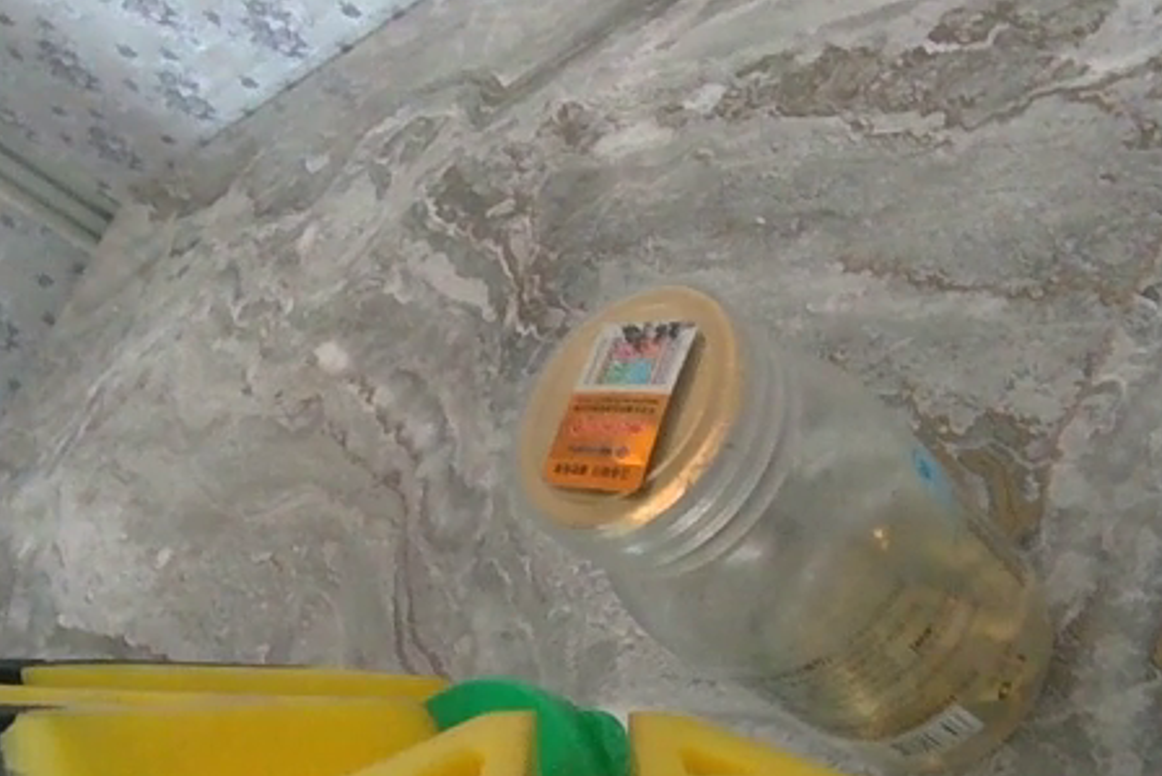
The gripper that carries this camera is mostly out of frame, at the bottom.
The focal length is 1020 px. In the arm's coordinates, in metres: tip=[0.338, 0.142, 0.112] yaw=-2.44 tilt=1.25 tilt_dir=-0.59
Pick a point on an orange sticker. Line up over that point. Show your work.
Orange sticker: at (621, 395)
Spot straight below the gripper: (588, 769)
Offset right in the image ≈ -0.002 m
Offset up in the image ≈ 0.052 m
Image right, in the arm's axes = (cos(yaw), sin(yaw)) = (cos(-2.44), sin(-2.44)) = (-0.764, -0.645)
Image up, in the arm's axes = (-sin(yaw), cos(yaw)) = (0.645, -0.764)
Move = offset right · image right + offset up · image up = -0.002 · (-0.764, -0.645) + 0.052 · (0.645, -0.764) = (0.035, -0.038) m
Target = tip + move = (0.338, 0.142) + (0.035, -0.038) = (0.373, 0.104) m
Length of the move = √(0.035² + (-0.038)²) = 0.052 m
Already lined up (within 0.02 m)? 0.052 ≥ 0.02, so no
